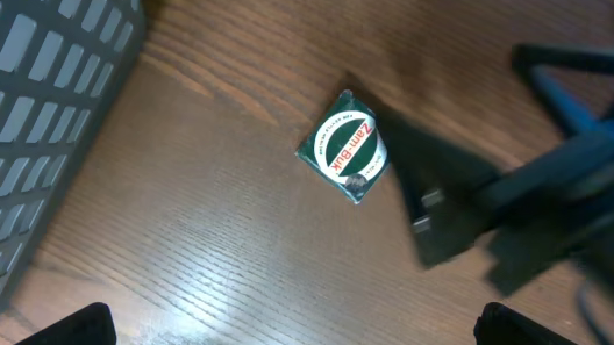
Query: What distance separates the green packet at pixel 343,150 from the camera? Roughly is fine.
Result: 29 cm
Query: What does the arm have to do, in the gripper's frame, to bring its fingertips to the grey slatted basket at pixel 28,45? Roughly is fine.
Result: 12 cm to the left / 6 cm up / 12 cm forward
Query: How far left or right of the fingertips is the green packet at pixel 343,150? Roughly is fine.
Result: 4 cm to the right
